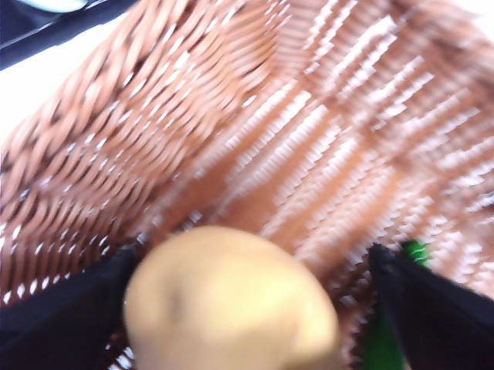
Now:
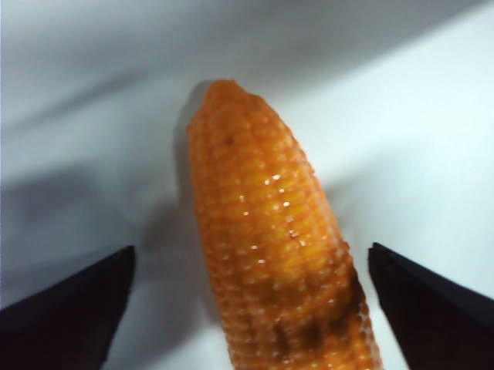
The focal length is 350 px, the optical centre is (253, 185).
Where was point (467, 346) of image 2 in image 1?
on the gripper
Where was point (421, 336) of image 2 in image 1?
on the gripper
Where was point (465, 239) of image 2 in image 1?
out of view
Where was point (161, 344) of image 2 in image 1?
out of view
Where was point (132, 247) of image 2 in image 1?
on the gripper
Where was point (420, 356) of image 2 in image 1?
on the gripper
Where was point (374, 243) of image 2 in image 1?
on the gripper
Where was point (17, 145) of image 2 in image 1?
out of view
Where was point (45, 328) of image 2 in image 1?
on the gripper
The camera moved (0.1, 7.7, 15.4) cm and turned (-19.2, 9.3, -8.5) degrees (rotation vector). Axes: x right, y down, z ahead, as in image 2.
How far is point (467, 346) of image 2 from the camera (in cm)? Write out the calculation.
In image 1: it moves with the camera, so can't triangulate
Depth ~ 8.2 cm
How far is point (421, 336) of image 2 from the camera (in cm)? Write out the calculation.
In image 1: it moves with the camera, so can't triangulate
Depth ~ 10.0 cm
